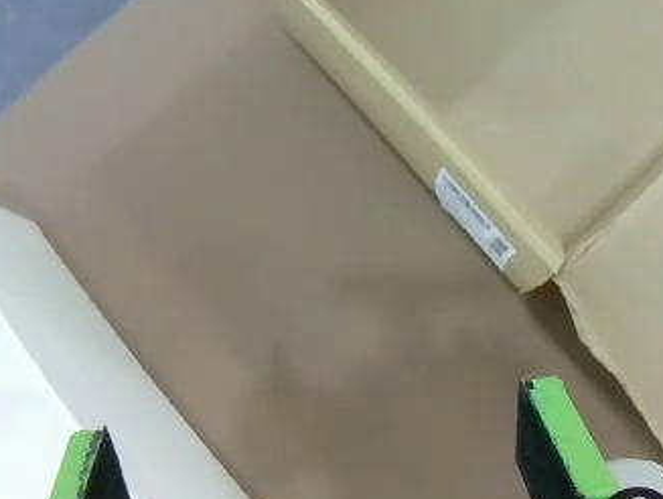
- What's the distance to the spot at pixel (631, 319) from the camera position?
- 11.4in
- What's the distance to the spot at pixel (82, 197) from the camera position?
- 17.3in
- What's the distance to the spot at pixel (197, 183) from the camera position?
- 16.9in
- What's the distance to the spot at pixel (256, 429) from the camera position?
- 16.2in
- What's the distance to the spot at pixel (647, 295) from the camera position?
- 11.4in
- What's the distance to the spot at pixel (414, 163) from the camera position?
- 15.1in
